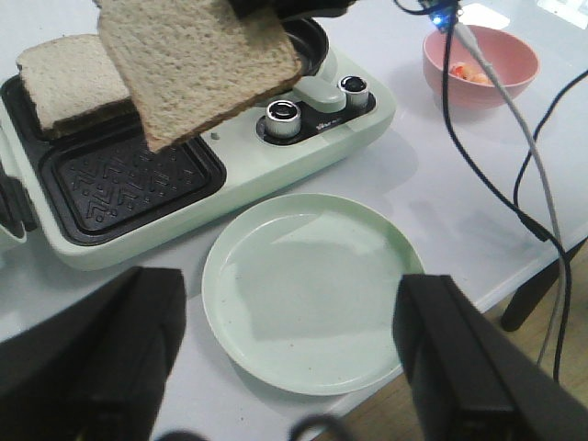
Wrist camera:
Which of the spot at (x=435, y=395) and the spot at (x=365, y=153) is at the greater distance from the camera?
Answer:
the spot at (x=365, y=153)
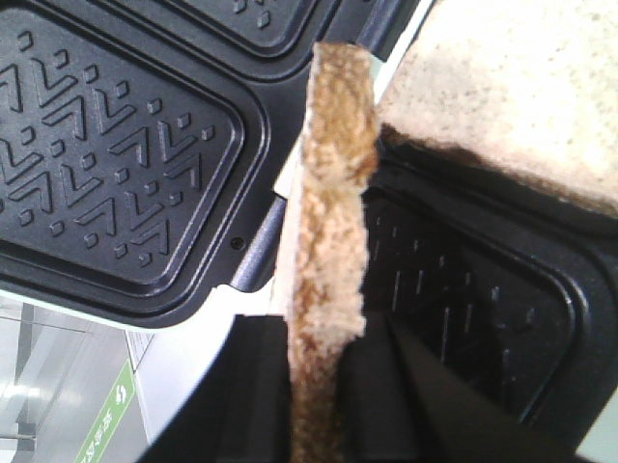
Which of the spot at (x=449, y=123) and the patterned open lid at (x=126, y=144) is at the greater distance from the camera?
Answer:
the patterned open lid at (x=126, y=144)
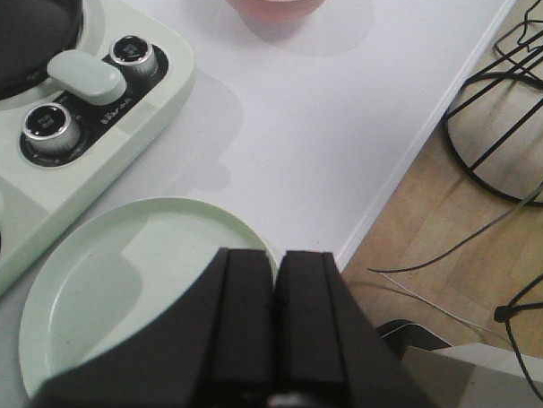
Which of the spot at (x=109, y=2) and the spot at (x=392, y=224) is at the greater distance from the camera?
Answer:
the spot at (x=392, y=224)
